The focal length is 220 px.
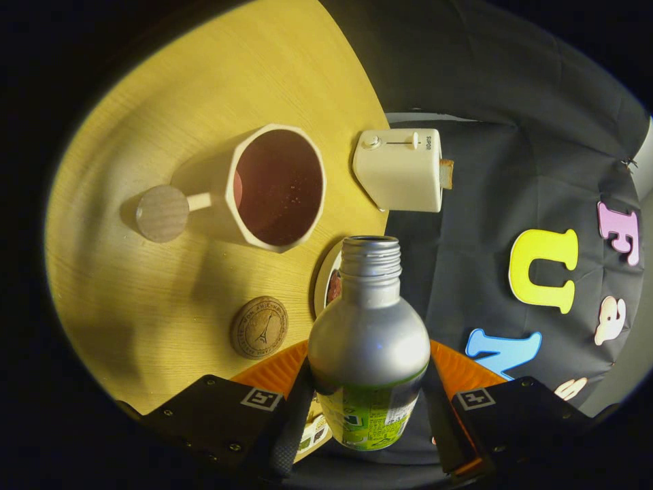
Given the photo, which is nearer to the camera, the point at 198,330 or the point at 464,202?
the point at 198,330

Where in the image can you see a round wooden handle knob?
[162,214]

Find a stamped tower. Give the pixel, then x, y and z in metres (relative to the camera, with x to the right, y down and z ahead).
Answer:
[259, 327], at (-0.074, 0.096, 0.214)

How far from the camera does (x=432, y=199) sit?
0.397 m

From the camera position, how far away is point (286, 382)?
0.087 meters

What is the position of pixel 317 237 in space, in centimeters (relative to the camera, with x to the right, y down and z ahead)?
(-1.3, -1.2, 32.8)

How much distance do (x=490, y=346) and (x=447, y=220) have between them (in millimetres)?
522

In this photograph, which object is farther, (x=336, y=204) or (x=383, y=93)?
(x=383, y=93)

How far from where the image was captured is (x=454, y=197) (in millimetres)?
668

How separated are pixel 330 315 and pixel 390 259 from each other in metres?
0.040

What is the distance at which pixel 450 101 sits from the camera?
2.035 feet

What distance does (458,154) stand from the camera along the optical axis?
69.2 cm

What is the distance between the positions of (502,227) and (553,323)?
0.453 m

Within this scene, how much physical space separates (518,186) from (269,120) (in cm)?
84.2

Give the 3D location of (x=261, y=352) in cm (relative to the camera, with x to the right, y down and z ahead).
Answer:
(-7.7, 13.1, 21.2)

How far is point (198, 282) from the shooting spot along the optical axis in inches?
6.25

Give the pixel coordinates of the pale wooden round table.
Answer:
(156, 123)

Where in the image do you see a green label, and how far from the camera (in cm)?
(369, 416), 8.3 cm

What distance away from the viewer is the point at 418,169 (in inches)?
12.65

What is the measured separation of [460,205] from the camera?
0.653 metres

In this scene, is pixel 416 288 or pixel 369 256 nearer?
pixel 369 256
